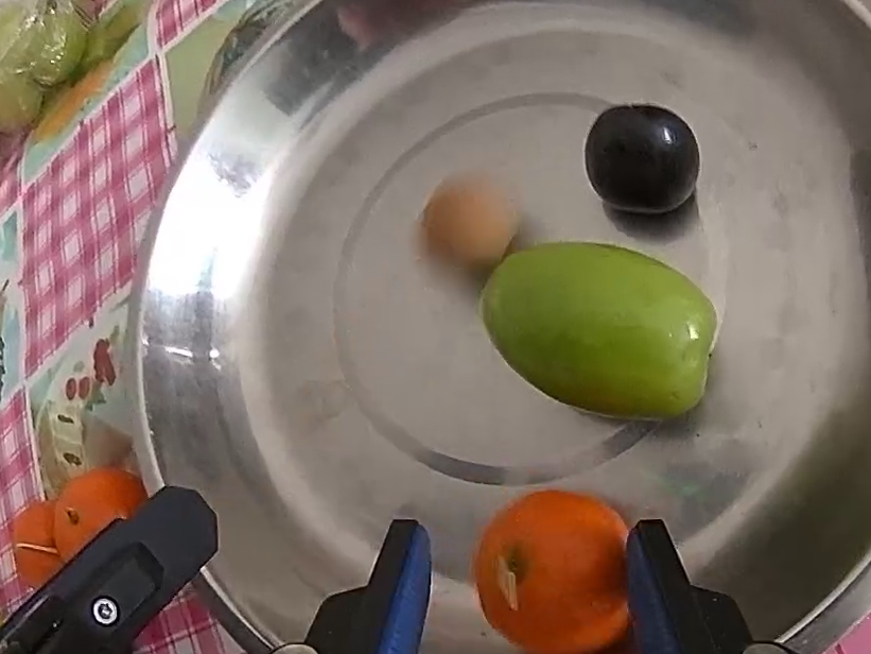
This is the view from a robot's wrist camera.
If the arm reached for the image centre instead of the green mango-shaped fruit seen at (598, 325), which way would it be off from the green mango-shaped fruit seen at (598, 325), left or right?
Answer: Left
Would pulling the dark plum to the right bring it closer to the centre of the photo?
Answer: No
